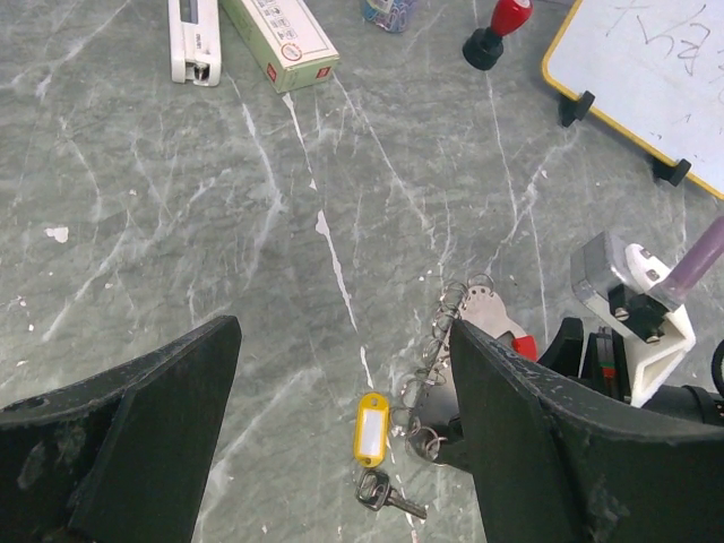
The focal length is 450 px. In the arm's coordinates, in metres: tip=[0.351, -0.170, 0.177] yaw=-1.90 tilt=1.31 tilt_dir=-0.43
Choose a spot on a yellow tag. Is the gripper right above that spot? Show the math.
Yellow tag: at (373, 410)
Going straight down, the gripper lands at: (274, 400)
Gap right in the image: about 0.068 m
Gap up in the image: about -0.002 m
Image right, in the arm's axes = (cos(yaw), sin(yaw)) = (cos(-1.90), sin(-1.90)) = (-0.323, -0.946)
Image up, in the arm's axes = (-sin(yaw), cos(yaw)) = (0.946, -0.323)
Move = gap right * image right + gap up * image up = 0.068 * (-0.323, -0.946) + (-0.002) * (0.946, -0.323) = (-0.024, -0.064) m
Target = tip + move = (0.351, -0.170) + (-0.024, -0.064) = (0.327, -0.234) m
Length of the move = sqrt((-0.024)^2 + (-0.064)^2) = 0.068 m
Lined up (within 0.02 m)? 0.068 >= 0.02, so no
